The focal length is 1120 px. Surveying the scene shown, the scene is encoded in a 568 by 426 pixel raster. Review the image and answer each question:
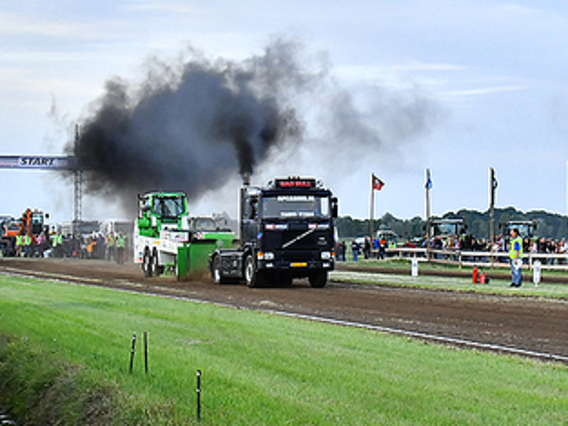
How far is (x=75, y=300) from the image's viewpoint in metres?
28.4

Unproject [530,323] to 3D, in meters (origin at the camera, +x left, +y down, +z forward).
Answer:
(-4.90, 2.20, 22.11)

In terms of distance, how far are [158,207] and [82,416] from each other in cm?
3534

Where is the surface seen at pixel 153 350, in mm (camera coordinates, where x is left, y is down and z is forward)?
(1869, 1977, 16175)

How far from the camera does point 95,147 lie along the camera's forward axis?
259 ft

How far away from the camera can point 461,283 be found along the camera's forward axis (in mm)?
39800

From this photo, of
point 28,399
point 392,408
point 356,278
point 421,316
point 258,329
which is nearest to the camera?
point 392,408

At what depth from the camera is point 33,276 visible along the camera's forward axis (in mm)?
44821

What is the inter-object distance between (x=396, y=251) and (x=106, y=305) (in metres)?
40.0

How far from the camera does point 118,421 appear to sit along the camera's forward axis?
37.4 ft

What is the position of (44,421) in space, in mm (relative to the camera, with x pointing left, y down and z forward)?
(2942, 2567, 13943)

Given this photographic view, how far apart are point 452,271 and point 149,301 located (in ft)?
88.0

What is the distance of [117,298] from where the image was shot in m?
29.7

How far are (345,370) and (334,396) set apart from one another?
2146 mm

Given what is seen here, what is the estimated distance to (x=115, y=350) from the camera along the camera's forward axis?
1636cm

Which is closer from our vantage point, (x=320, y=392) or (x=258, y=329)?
(x=320, y=392)

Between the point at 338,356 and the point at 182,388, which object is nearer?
the point at 182,388

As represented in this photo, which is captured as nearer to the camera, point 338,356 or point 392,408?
point 392,408

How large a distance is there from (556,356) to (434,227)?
172ft

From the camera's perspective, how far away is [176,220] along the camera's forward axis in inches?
1826

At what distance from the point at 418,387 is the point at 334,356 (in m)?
3.30

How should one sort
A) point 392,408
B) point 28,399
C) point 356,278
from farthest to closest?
point 356,278 → point 28,399 → point 392,408

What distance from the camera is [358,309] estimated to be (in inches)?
1054
